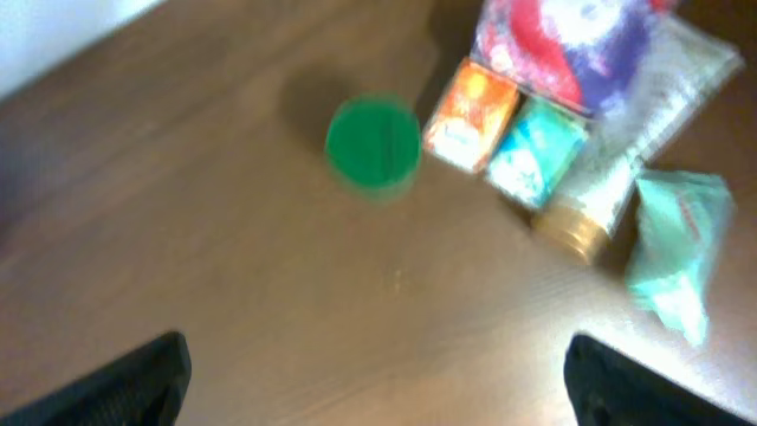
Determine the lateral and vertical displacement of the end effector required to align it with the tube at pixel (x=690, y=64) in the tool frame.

Right: 24.3 centimeters / up: 5.3 centimeters.

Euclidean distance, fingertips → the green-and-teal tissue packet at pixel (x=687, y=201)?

31.9 centimeters.

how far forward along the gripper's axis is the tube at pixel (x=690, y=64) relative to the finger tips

24.7 centimeters.

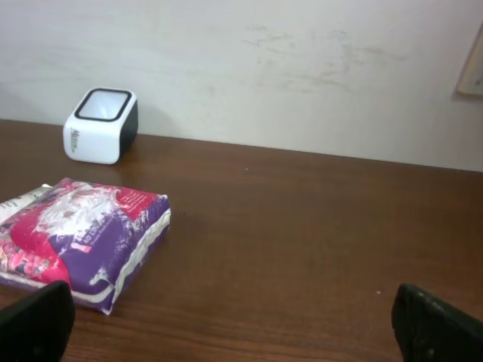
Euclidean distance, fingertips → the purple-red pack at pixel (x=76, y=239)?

22.1 centimeters.

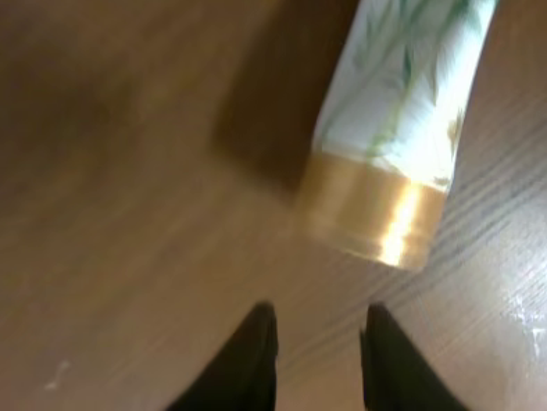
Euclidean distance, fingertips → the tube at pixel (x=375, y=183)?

5.5 centimeters.

